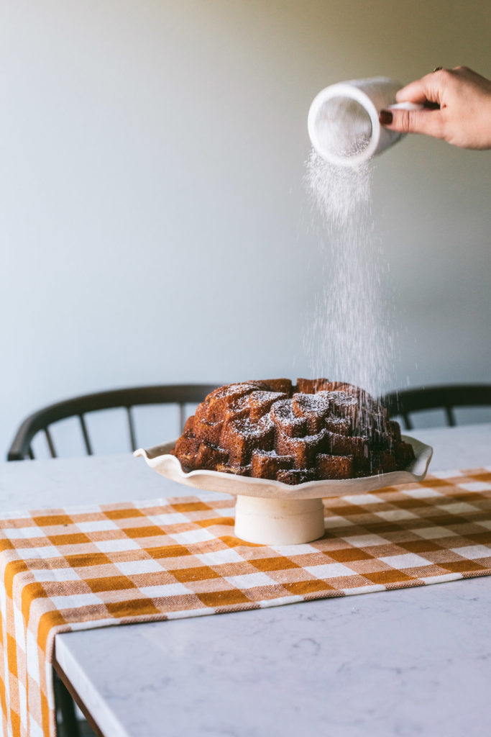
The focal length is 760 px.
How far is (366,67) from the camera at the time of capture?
2.76 meters

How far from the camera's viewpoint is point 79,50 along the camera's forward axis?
2.45 metres

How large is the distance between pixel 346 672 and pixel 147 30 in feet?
7.45

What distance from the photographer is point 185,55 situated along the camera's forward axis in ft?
8.35

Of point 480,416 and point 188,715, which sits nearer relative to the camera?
point 188,715

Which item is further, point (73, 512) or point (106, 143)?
point (106, 143)

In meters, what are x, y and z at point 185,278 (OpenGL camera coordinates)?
(-0.21, 0.32, -2.66)

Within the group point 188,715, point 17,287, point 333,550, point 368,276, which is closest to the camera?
point 188,715

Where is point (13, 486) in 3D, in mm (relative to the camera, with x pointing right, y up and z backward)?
(-429, -218, -1408)

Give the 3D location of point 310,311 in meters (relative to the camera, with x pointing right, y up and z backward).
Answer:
(0.24, 0.21, -2.83)

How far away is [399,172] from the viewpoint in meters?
2.88

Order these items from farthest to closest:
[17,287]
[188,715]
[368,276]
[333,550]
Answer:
[368,276], [17,287], [333,550], [188,715]

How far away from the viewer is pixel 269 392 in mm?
1123

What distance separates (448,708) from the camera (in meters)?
0.70

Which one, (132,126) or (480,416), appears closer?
(132,126)

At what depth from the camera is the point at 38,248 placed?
2.49 metres

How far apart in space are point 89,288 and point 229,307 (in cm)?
50

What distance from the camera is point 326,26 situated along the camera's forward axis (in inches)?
106

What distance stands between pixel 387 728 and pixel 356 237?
255 centimetres

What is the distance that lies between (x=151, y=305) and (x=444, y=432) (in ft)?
3.90

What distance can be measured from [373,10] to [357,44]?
133 millimetres

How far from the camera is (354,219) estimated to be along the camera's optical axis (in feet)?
9.87

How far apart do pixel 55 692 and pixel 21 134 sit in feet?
6.60
